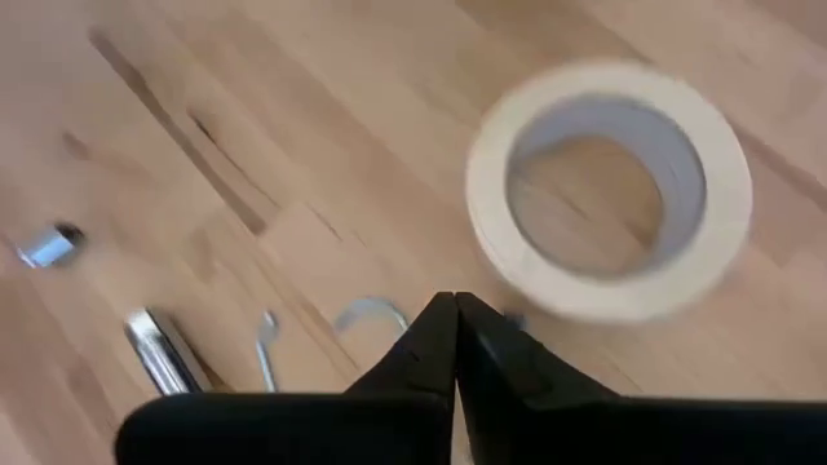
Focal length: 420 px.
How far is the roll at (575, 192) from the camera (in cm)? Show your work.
Actual span: about 11.3 cm
Edge pixels: (467, 192), (751, 192)
Span in pixels = 751 - 467 = 284 px
Depth = focal length * actual span / span in pixels = 420 * 11.3 / 284 = 16.7 cm
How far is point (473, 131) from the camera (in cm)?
22.8
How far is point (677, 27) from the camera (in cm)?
22.3
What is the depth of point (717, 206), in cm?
16.6
